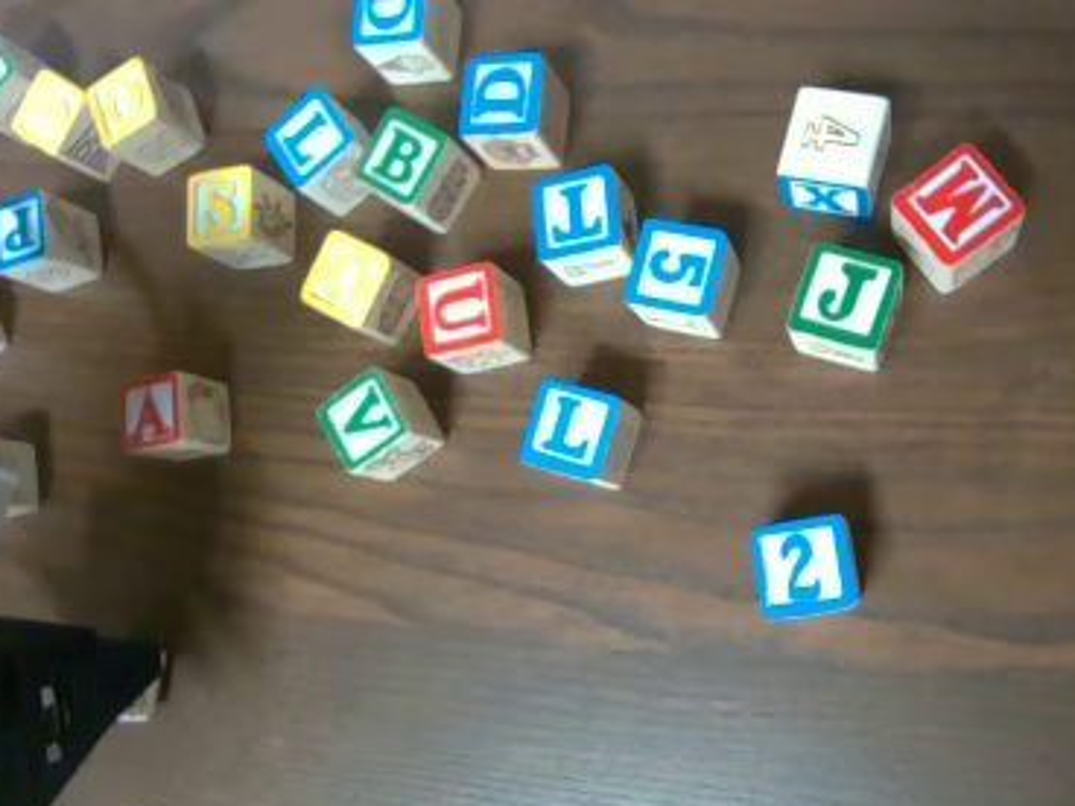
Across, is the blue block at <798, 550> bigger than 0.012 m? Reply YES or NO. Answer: YES
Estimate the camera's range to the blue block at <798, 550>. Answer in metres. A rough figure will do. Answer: 0.30 m
